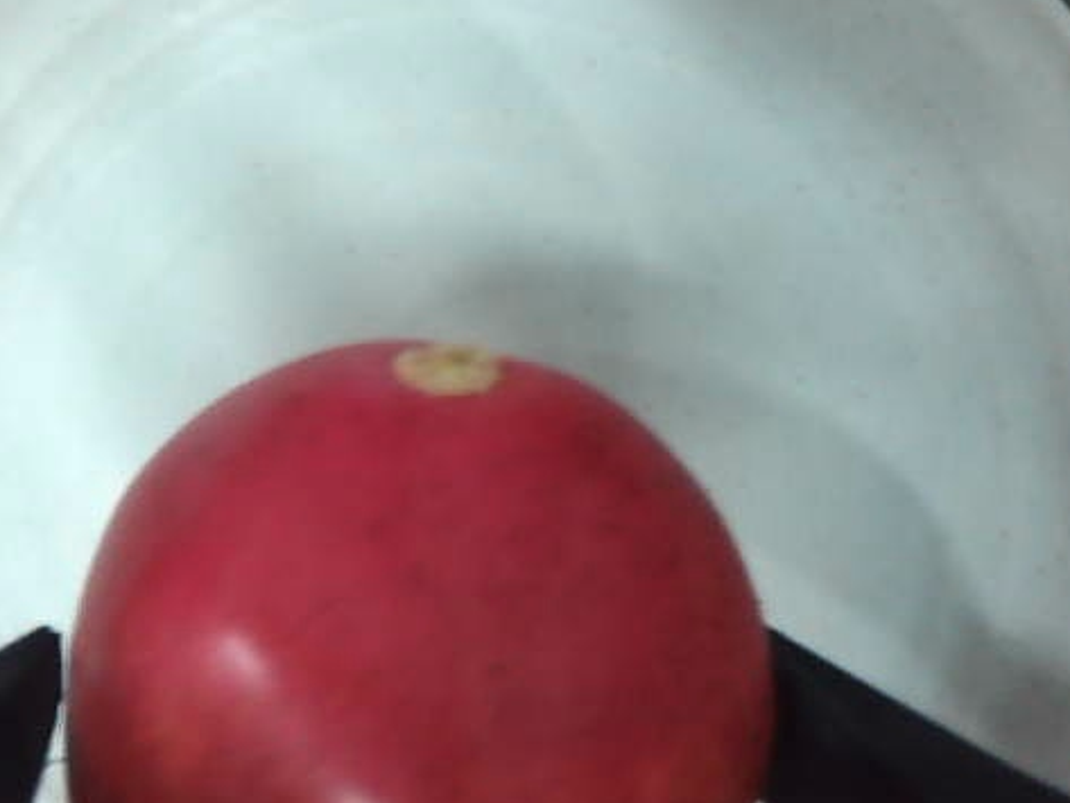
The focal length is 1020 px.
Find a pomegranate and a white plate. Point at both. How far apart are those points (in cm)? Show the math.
Pomegranate: pixel (415, 666), depth ~ 8.1 cm
White plate: pixel (111, 145), depth ~ 15.2 cm
Offset in the image plane ~ 7.4 cm
Depth offset = 15.2 - 8.1 = 7.1 cm
Distance = sqrt(offset in the image plane**2 + depth offset**2) = sqrt(7.4**2 + 7.1**2) = 10.3 cm
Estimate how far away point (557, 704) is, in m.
0.081
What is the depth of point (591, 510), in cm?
8.9
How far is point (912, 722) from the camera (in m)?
0.098
